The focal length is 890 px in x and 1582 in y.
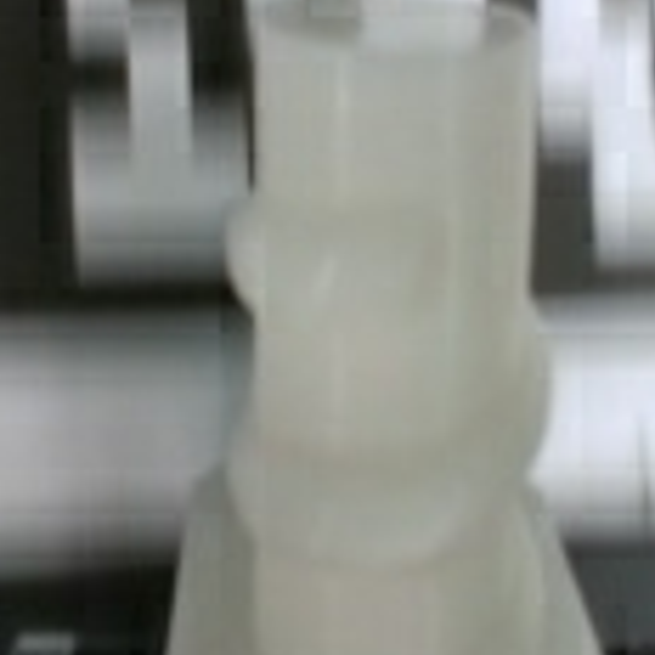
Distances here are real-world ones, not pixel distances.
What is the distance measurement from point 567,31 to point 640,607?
0.131ft

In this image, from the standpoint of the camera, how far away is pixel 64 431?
99mm

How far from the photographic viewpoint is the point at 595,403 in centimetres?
10.4

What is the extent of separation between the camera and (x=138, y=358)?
9.9 cm

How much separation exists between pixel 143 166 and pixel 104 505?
2.2 centimetres

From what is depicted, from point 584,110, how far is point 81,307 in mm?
57

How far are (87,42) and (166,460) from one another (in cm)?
2.7

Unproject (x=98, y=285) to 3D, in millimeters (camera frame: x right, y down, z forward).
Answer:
(-25, -3, 97)

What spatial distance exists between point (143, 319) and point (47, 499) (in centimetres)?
1.6

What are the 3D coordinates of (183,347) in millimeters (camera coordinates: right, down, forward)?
(-16, 1, 99)

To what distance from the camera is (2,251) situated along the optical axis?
0.096m

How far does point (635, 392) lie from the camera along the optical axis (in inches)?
4.10

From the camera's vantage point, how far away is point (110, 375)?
99 millimetres

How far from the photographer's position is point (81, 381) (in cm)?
9.9

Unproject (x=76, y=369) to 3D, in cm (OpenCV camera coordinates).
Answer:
(-2.8, 0.3, 9.9)

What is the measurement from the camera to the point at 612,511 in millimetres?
106

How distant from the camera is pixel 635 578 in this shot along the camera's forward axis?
107mm
